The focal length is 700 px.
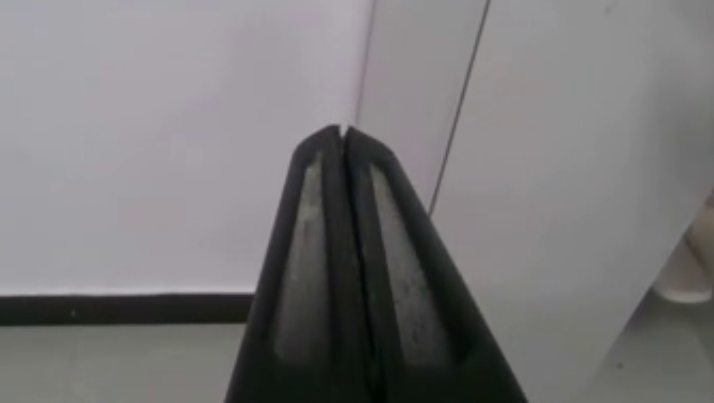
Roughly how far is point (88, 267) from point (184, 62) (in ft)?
1.222

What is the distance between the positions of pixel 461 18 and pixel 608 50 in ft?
0.315

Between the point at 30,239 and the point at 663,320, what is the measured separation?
0.870 meters

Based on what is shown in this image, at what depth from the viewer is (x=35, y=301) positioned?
0.971 m

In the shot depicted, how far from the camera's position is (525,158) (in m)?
0.518

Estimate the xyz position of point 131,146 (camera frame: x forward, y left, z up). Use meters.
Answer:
(0.804, 0.267, 0.066)

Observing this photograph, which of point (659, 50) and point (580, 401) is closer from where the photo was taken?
point (659, 50)

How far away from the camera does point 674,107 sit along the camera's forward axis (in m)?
0.509

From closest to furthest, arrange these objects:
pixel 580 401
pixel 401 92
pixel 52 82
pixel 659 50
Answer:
1. pixel 659 50
2. pixel 401 92
3. pixel 52 82
4. pixel 580 401

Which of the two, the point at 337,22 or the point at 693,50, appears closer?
the point at 693,50

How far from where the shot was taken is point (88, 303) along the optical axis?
3.247 feet

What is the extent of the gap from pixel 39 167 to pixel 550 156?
0.595m

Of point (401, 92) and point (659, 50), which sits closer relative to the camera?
point (659, 50)

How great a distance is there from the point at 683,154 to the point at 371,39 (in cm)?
30.7

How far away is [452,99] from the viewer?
0.473 metres

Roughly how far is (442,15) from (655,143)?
0.185m

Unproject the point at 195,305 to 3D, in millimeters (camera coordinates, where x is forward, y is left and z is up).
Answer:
(1025, 242, -155)

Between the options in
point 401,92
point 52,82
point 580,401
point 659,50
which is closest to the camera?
point 659,50

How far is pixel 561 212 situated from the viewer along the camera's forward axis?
0.572m

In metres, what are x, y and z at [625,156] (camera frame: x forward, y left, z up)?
(0.537, -0.197, 0.034)

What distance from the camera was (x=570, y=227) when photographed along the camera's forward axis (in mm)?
588

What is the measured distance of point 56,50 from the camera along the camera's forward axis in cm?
69.9

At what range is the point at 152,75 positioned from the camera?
0.740 m
